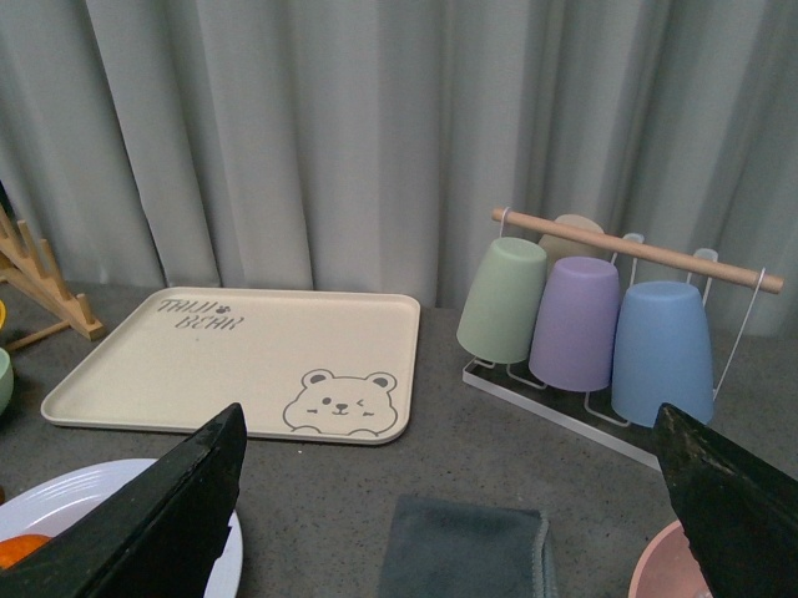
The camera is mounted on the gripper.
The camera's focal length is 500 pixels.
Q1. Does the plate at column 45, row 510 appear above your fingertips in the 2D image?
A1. No.

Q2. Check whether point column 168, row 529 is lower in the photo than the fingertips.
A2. Yes.

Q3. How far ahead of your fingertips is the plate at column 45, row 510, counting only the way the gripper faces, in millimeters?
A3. Around 179 mm forward.

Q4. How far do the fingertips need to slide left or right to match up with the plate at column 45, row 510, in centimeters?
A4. Close to 28.9 cm left.

